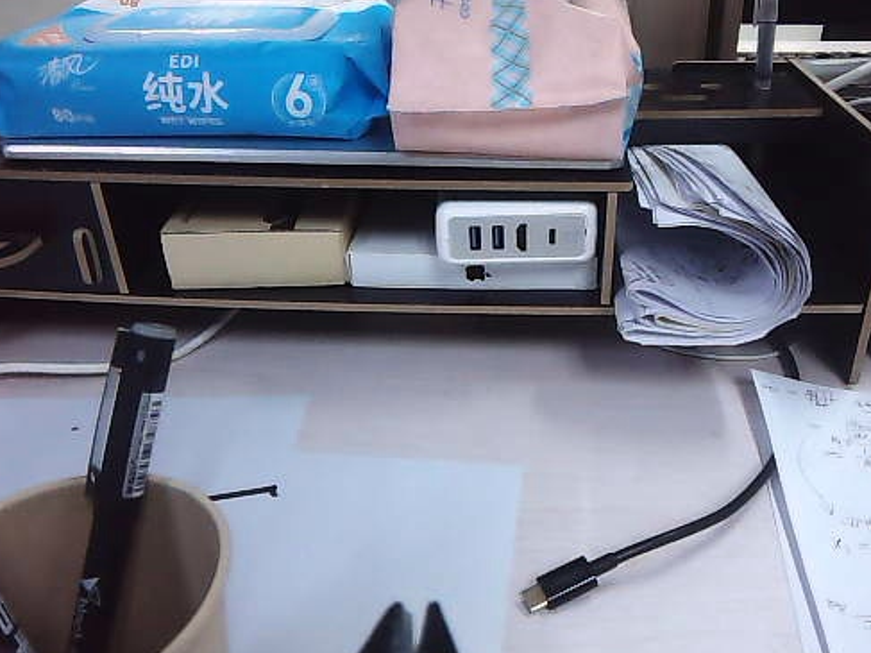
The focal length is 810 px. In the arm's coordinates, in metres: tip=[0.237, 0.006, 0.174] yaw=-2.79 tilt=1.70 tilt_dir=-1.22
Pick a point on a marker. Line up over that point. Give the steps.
Marker: pixel (126, 417)
Going straight down, the gripper lands: below the image
Gap right in the image ≈ -0.086 m
Gap up in the image ≈ 0.100 m
Image right, in the arm's axes = (cos(yaw), sin(yaw)) = (cos(-2.79), sin(-2.79)) = (-0.939, -0.344)
Image up, in the arm's axes = (-sin(yaw), cos(yaw)) = (0.344, -0.939)
Move = gap right × image right + gap up × image up = -0.086 × (-0.939, -0.344) + 0.100 × (0.344, -0.939) = (0.115, -0.064) m
Goal = tip + move = (0.237, 0.006) + (0.115, -0.064) = (0.352, -0.058) m
Distance to move = √(0.115² + (-0.064)²) = 0.132 m
Lined up before the move (within 0.02 m)? 0.132 ≥ 0.02, so no
